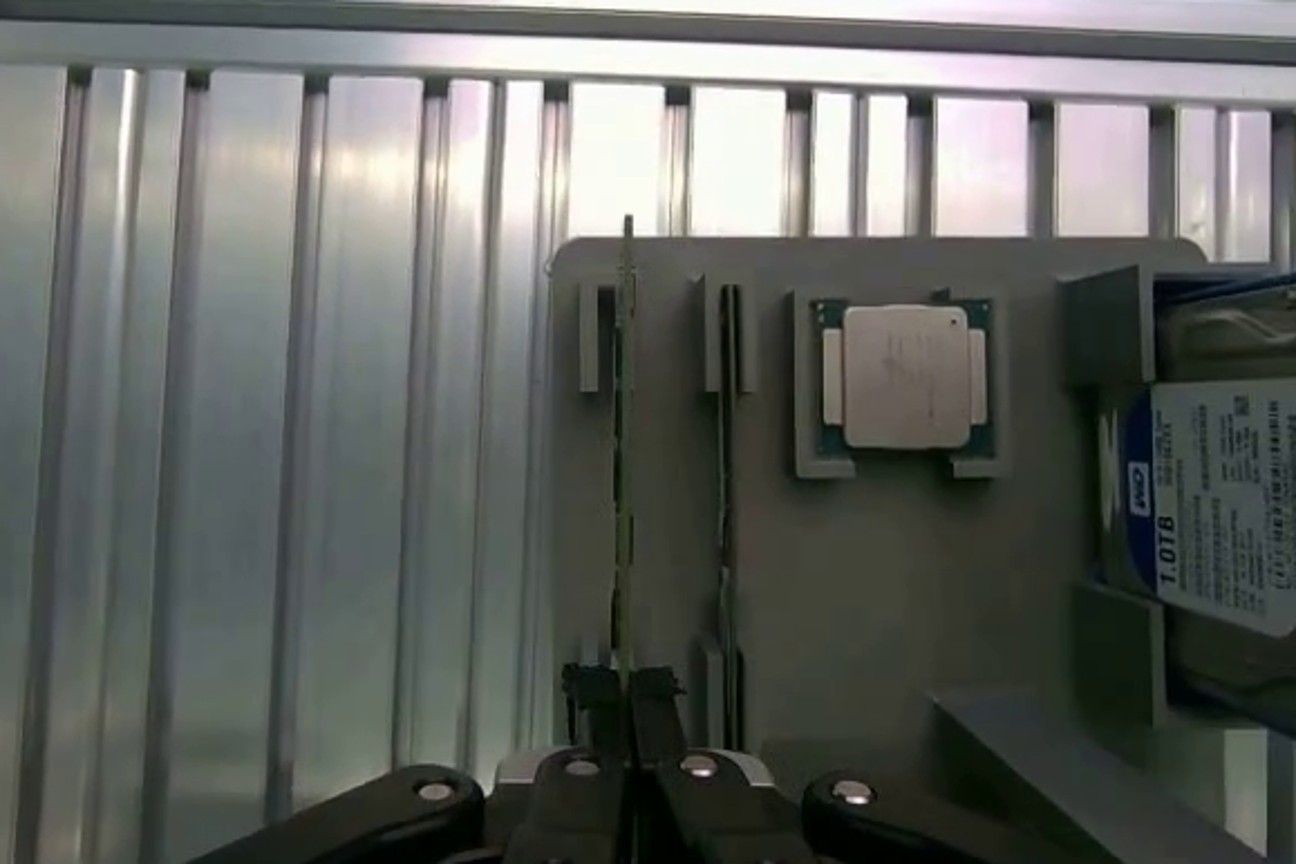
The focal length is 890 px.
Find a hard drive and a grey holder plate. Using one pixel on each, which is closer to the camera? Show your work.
Hard drive: pixel (1218, 515), depth ≈ 21.8 cm
Grey holder plate: pixel (871, 580), depth ≈ 27.3 cm
Comparison: 21.8 < 27.3
Closer to the camera: hard drive
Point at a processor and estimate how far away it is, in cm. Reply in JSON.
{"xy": [903, 379], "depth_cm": 26.2}
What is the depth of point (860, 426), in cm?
26.2
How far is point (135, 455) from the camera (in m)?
0.284
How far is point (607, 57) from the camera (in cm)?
29.1
